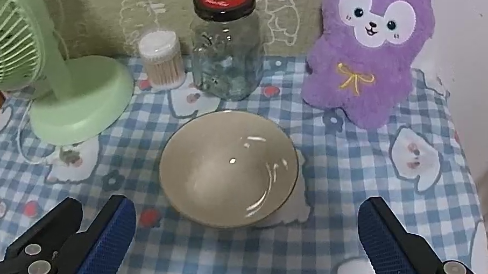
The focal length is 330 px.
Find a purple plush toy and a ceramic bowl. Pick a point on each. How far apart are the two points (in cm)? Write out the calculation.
Purple plush toy: at (378, 19), depth ≈ 33.2 cm
Ceramic bowl: at (228, 169), depth ≈ 34.1 cm
Difference across the image ≈ 22.9 cm
Depth difference = 34.1 − 33.2 = 0.9 cm
Total distance = √(difference across the image² + depth difference²) = √(22.9² + 0.9²) = 22.9 cm
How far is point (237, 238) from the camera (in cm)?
31.8
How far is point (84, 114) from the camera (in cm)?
41.3
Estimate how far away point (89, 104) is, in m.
0.42
